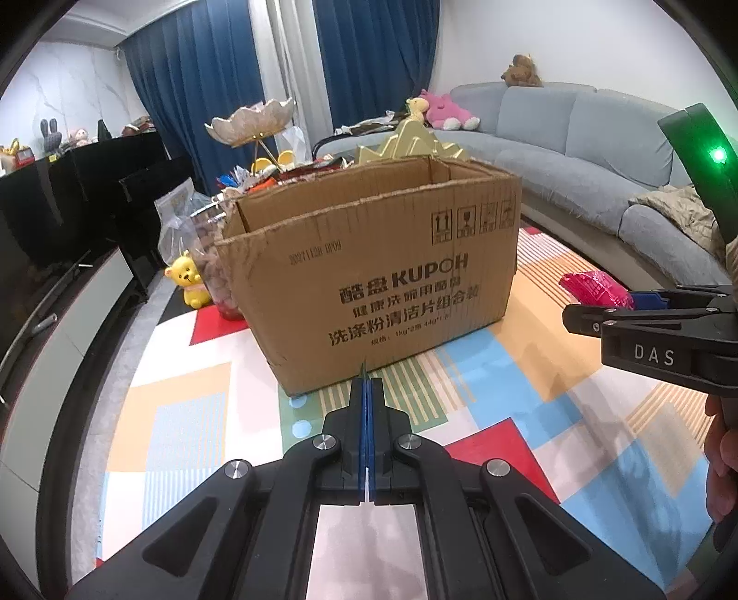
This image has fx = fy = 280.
What's the camera depth reading for point (548,136)?
Options: 225.6 cm | 121.4 cm
121.4 cm
Depth check: is point (470,419) in front of point (259,86) from the camera's point of view?
Options: No | Yes
Yes
If I'm looking through this camera, how far away is point (391,217)?
Options: 17.0 cm | 58.5 cm | 31.5 cm | 108.6 cm
17.0 cm
Need depth of point (512,461) from the camera.
Options: 10.0 cm | 6.0 cm | 16.8 cm
16.8 cm
Distance from point (512,461) to point (235,163)?
Options: 463.8 cm | 267.4 cm | 88.9 cm | 154.2 cm
267.4 cm
